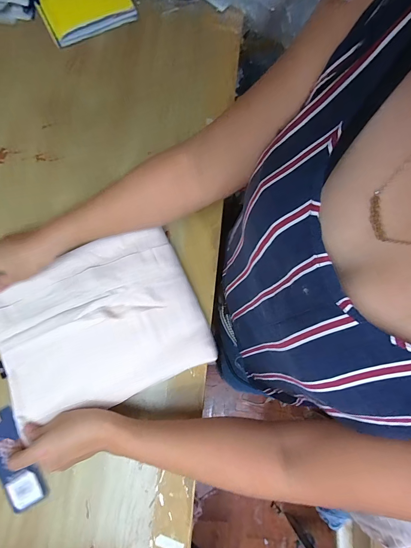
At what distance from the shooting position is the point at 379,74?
178mm

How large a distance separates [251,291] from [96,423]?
0.223 m

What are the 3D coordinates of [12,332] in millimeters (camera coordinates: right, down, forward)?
(-241, 74, 353)

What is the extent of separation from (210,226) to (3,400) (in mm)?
361

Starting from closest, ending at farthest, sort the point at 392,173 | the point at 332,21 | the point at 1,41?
the point at 392,173, the point at 332,21, the point at 1,41

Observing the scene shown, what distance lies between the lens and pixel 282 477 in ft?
0.829

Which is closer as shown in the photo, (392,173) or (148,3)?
(392,173)

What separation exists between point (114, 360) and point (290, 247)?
0.244 m

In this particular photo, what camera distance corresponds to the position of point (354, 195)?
0.195 m

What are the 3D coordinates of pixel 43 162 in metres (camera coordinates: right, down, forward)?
(-0.249, -0.169, 0.453)

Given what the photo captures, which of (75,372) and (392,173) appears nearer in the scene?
(392,173)

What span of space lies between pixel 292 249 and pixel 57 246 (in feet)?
0.885

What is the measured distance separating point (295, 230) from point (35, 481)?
1.356 feet

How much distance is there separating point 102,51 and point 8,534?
0.713 m

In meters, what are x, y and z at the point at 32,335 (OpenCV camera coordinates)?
(-0.214, 0.077, 0.349)

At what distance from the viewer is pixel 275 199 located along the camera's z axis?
0.227 m

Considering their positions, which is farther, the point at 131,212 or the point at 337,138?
the point at 131,212

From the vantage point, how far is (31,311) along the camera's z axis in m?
0.363

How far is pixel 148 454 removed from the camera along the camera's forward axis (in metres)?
0.292

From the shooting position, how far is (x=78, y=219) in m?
0.346

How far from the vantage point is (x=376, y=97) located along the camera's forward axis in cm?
18.0

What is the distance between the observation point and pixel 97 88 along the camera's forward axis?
498 mm

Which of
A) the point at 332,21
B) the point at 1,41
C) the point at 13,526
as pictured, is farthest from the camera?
the point at 1,41
